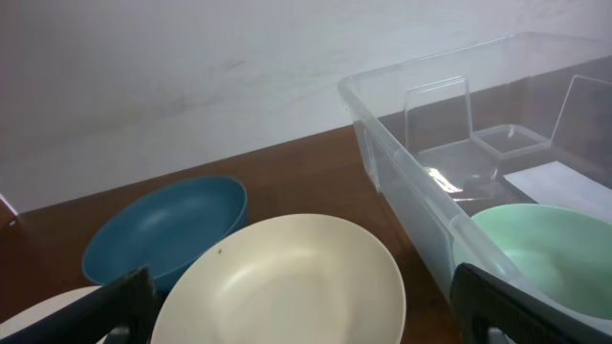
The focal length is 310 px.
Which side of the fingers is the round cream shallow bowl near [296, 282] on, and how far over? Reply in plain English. 0.4 inches to the left, roughly.
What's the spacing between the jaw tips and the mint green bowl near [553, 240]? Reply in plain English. Looks like 10.1 inches.
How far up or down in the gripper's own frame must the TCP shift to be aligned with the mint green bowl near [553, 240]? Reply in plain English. It's 3.5 inches down.
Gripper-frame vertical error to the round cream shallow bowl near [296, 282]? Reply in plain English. The gripper should go 6.5 inches down.
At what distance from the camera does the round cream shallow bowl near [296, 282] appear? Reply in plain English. I'd estimate 12.3 inches.
